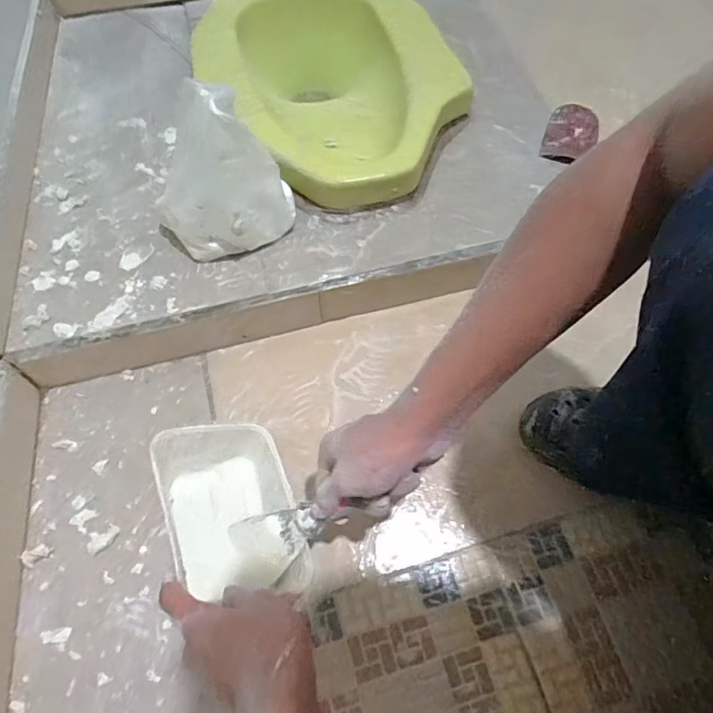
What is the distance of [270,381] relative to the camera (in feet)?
2.04

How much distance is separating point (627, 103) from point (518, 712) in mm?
1039

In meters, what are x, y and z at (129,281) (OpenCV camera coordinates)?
(-0.263, -0.087, 0.591)

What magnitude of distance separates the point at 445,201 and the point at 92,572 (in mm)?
588

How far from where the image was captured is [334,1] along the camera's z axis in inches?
32.20

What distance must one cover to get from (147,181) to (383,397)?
1.363 feet

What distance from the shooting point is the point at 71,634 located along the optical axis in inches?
19.55

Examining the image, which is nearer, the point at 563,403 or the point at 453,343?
the point at 453,343

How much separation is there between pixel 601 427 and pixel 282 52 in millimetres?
844

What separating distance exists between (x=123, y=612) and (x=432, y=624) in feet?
1.01

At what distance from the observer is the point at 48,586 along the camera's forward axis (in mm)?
514

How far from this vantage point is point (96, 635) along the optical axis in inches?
19.46

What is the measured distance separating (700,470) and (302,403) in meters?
0.42

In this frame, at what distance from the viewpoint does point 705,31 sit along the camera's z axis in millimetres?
902

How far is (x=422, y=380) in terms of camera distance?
385 mm

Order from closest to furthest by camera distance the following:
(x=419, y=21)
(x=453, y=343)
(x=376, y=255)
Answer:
(x=453, y=343)
(x=376, y=255)
(x=419, y=21)

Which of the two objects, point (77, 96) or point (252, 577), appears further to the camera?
point (77, 96)

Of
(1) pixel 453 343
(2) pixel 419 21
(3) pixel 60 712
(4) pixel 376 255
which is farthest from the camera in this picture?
(2) pixel 419 21

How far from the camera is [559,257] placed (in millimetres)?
353

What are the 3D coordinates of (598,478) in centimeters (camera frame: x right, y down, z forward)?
(26.0, 13.1, 54.6)

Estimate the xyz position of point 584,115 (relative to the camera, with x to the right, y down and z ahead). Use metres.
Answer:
(0.325, -0.343, 0.726)

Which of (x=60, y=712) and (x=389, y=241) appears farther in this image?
(x=389, y=241)

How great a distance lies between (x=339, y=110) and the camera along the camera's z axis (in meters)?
0.75
